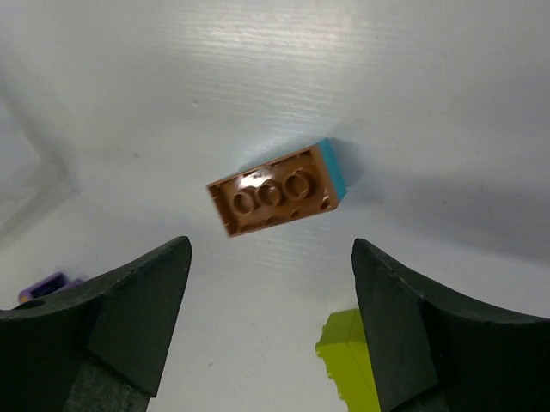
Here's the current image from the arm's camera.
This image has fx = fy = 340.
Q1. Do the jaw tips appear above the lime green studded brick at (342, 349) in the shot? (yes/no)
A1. yes

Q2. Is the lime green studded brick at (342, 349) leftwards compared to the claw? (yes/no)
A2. no

